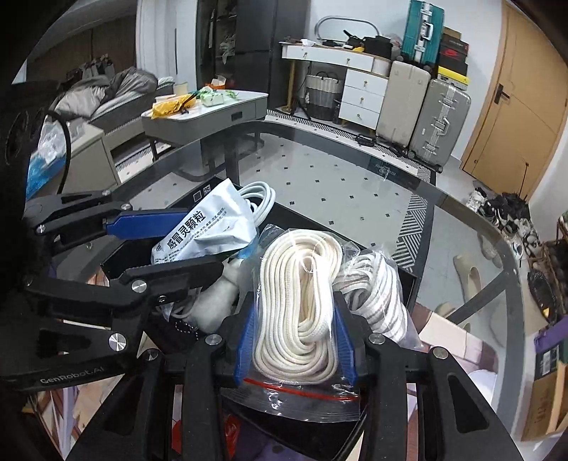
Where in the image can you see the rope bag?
(302,309)

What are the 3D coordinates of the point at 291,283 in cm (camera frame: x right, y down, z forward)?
(-0.2, 1.9, 11.0)

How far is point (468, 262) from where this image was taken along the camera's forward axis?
0.249 metres

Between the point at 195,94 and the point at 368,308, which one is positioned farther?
the point at 195,94

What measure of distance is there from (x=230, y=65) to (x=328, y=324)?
2703 millimetres

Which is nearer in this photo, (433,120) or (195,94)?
(195,94)

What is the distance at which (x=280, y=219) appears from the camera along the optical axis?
15.1 centimetres

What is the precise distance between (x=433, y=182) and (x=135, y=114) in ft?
7.463

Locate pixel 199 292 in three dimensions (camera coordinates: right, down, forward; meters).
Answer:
(-0.058, 0.029, 0.123)

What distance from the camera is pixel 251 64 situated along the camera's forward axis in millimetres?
1578

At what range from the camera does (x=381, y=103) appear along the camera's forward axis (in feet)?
4.449

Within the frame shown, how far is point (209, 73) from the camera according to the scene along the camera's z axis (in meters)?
1.902

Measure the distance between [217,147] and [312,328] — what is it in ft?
1.411

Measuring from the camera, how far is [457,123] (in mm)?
1065

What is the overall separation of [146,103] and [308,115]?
148.5 centimetres

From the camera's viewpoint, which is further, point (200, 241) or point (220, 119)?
point (220, 119)

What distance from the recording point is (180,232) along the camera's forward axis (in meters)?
0.123

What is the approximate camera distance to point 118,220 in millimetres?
97
